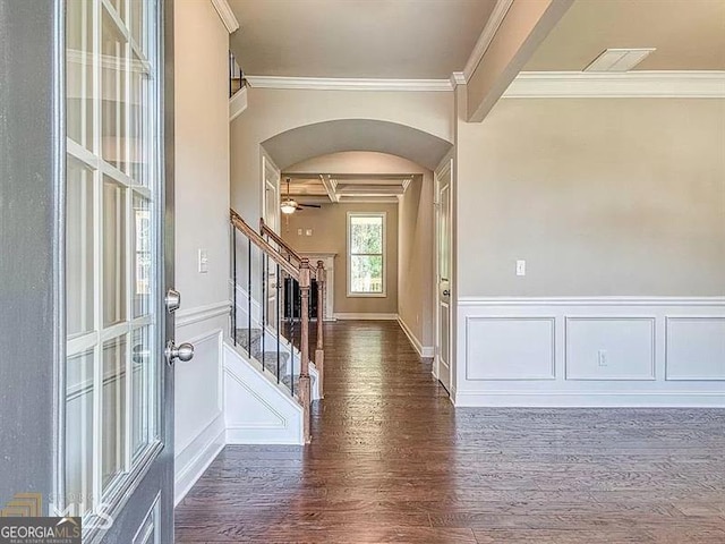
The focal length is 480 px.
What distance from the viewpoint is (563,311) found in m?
4.04

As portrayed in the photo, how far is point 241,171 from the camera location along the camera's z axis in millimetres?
4164

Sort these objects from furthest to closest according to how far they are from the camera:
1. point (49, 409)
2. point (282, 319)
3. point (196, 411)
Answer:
1. point (282, 319)
2. point (196, 411)
3. point (49, 409)

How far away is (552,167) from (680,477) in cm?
245

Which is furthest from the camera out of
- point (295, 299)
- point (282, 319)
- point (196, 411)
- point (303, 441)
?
point (295, 299)

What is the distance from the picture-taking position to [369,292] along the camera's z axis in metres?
10.7

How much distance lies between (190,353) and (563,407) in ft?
11.9

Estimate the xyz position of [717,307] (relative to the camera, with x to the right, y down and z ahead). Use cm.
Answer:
(295, 30, 400)

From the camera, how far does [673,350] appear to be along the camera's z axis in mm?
4031

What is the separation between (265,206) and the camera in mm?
4539

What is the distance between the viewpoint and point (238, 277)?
4211 mm

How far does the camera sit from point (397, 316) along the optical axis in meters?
10.5

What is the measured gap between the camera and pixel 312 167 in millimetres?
6250

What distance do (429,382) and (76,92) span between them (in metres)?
4.47

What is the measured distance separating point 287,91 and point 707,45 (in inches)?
125

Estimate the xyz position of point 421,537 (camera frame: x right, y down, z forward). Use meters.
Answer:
(0.25, 1.14, 2.06)

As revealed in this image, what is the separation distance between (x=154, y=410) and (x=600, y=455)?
9.25 ft

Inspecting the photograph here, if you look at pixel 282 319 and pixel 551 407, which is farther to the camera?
pixel 282 319

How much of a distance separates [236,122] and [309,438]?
2.66 m

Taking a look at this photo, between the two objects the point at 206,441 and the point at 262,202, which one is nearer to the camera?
the point at 206,441

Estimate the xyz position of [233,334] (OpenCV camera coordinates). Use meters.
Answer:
(-0.96, 0.47, 3.60)

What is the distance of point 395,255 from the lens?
34.8 feet
